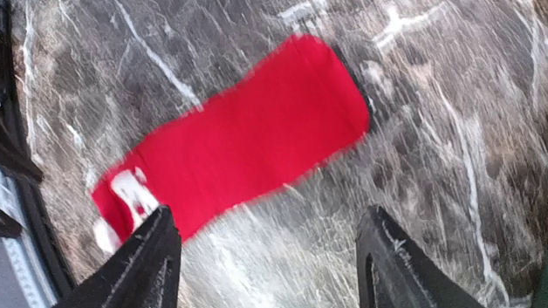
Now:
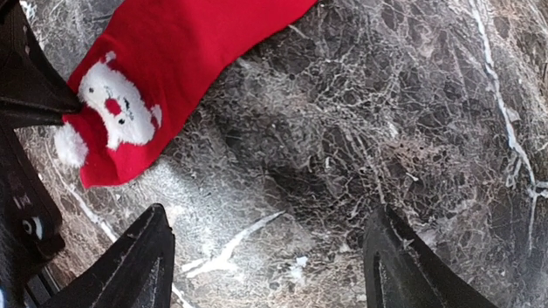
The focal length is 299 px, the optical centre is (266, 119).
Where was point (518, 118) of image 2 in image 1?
[497, 249]
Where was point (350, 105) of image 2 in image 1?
[337, 252]
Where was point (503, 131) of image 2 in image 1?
[478, 263]
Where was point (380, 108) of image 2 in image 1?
hidden
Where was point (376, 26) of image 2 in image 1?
[365, 186]
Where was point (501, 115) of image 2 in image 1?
[478, 250]
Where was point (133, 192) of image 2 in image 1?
hidden
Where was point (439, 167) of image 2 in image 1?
hidden
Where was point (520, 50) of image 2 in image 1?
[509, 185]
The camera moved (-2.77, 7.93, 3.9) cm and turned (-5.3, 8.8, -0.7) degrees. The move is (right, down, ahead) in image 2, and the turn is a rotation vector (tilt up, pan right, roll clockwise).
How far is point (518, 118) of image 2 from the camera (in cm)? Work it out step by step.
In image 1: (497, 249)
Lens distortion: too large to triangulate
Estimated depth ≈ 14.7 cm
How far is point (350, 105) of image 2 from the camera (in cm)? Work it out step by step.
In image 1: (337, 252)
Lens distortion: too large to triangulate
Estimated depth ≈ 15.6 cm
